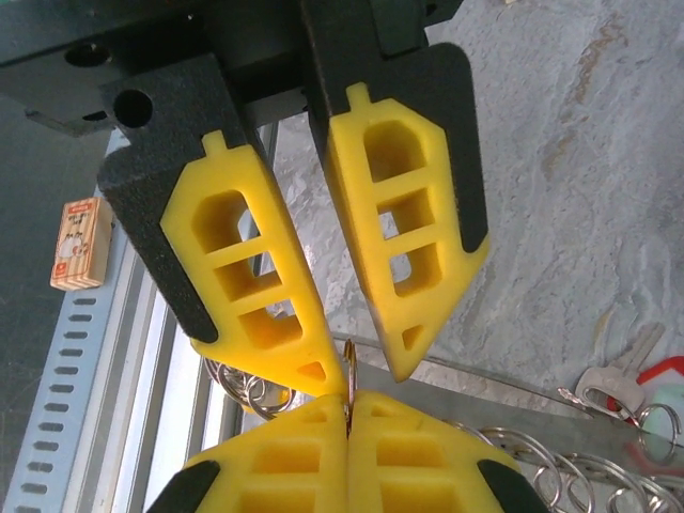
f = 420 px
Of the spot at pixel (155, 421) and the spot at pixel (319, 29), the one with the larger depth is the spot at pixel (155, 421).
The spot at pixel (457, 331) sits 214 mm from the camera.
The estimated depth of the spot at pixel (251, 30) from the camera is 72 mm.
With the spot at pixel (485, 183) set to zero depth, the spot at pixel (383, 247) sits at -157 mm.
